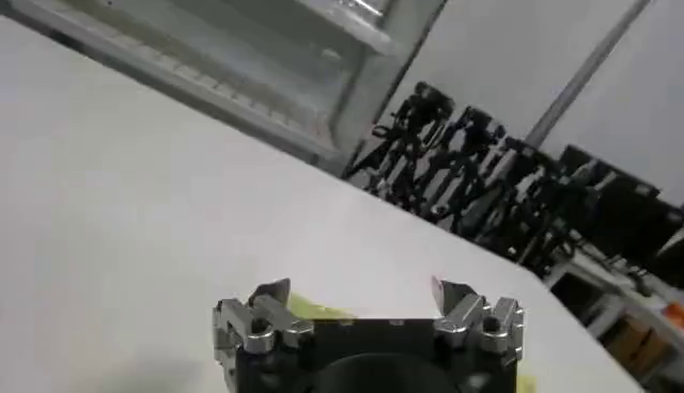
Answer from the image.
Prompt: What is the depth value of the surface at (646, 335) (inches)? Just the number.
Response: 61.3

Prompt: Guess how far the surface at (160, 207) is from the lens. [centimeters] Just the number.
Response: 34.9

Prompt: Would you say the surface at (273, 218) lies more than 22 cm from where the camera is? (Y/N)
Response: Y

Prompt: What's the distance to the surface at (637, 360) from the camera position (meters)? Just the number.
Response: 1.560

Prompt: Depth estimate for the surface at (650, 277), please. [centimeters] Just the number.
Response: 187.1

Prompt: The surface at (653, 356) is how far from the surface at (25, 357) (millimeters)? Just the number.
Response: 2126

